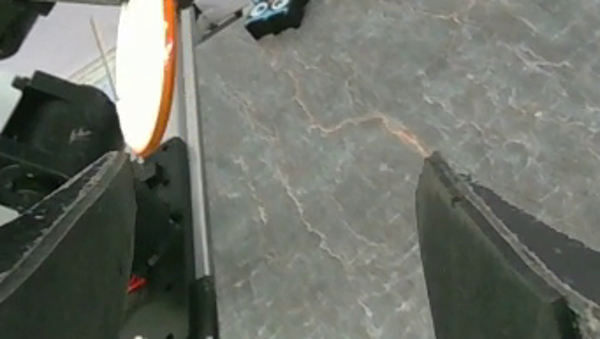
Tell me which of point (x=548, y=30) and point (x=109, y=209) sits nearer to the lens. Answer: point (x=109, y=209)
Could you estimate how far point (x=359, y=60) is from the camera? In centimetres, please. Number only. Answer: 56
Of point (x=468, y=243) and point (x=213, y=137), which one is farther from the camera? Answer: point (x=213, y=137)
Estimate how far point (x=468, y=243) lies from point (x=548, y=30) in the physical scene. In centimetres, please. Number only. Answer: 40
Measure how far point (x=213, y=137) and point (x=271, y=248) are from each other. In centimetres, please. Number only. Answer: 14
Please estimate how far point (x=555, y=44) lies from point (x=109, y=209). In centimetres, please. Number only. Answer: 40
